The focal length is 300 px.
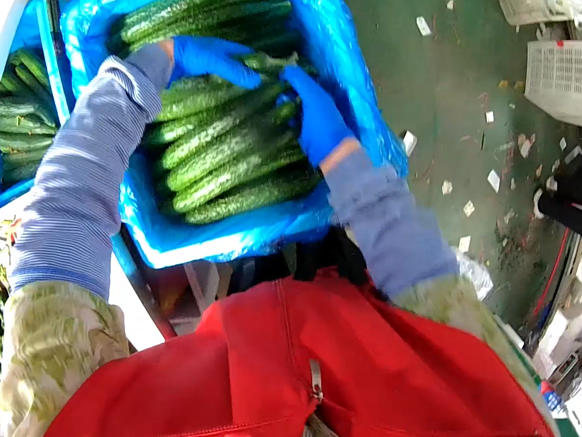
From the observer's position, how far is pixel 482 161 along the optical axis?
1321 mm

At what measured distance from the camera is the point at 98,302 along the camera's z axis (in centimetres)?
18.3

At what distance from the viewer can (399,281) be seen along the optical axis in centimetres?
28.6

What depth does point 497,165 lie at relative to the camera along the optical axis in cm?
133.0

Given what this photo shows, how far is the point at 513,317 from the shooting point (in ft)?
5.68

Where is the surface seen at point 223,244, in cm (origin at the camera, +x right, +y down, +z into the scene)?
(-9.8, 3.8, 42.5)

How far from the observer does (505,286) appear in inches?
63.47

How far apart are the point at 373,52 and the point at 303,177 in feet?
3.19

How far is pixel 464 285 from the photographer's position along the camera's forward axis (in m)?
0.25

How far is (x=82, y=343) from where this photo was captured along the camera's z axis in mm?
142

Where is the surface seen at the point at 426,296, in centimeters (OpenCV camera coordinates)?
(12.8, 7.3, 25.4)

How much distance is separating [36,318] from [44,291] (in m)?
0.02

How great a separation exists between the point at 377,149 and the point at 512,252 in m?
1.80

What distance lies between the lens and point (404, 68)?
113.0 cm

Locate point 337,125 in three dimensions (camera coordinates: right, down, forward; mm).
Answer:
(56, -107, 334)

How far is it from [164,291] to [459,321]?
82.4 centimetres
